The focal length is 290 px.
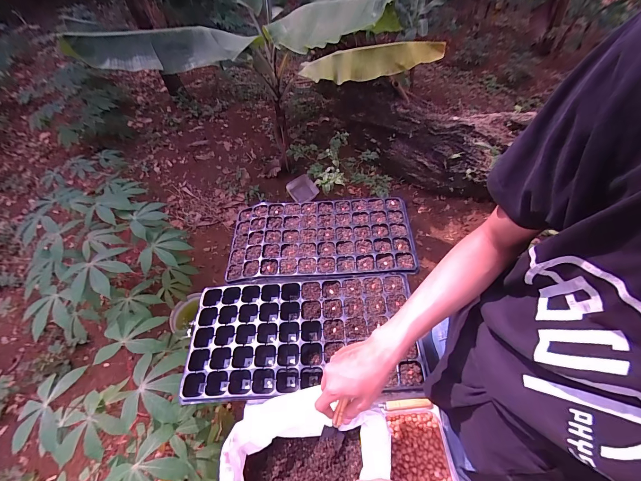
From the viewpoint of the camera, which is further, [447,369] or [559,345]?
[447,369]

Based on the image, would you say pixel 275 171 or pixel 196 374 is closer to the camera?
pixel 196 374

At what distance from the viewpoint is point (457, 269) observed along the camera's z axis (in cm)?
41.9

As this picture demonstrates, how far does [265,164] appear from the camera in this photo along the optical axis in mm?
2153

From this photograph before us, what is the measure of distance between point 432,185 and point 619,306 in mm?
2038

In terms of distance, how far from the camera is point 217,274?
1.600m

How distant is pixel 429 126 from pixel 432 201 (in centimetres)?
53.2

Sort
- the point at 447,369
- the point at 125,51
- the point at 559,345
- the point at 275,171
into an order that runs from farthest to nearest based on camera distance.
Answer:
the point at 275,171 → the point at 125,51 → the point at 447,369 → the point at 559,345

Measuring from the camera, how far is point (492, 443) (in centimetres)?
41.5

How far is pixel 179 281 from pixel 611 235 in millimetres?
1347

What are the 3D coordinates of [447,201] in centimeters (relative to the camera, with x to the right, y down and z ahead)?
(94.1, -29.0, 217.9)

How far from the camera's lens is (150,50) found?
0.824 m

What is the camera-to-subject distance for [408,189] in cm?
225.1

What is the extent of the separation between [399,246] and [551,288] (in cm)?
49.0

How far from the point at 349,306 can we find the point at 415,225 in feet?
4.930

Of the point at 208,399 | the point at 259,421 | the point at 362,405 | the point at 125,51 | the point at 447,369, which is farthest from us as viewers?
the point at 125,51

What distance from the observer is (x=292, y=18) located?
1058 millimetres

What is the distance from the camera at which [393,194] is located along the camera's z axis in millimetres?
2229

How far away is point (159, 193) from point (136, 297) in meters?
1.182

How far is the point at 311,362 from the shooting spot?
0.671 m

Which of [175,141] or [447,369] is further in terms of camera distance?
[175,141]

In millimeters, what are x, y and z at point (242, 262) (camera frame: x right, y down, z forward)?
(-217, 63, 823)

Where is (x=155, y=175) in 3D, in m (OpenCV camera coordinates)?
(-1.171, -0.461, 2.083)
